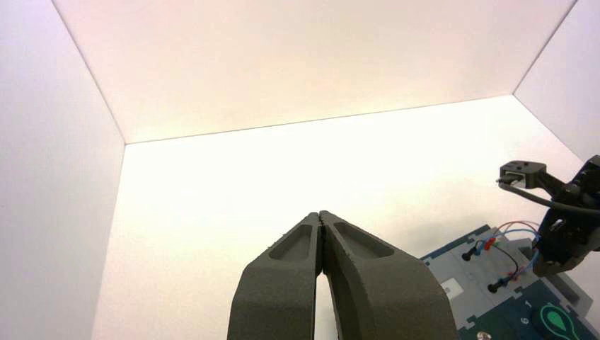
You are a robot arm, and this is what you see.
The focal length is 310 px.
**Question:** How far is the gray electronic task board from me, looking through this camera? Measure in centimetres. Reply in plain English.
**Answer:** 45.3 centimeters from the camera.

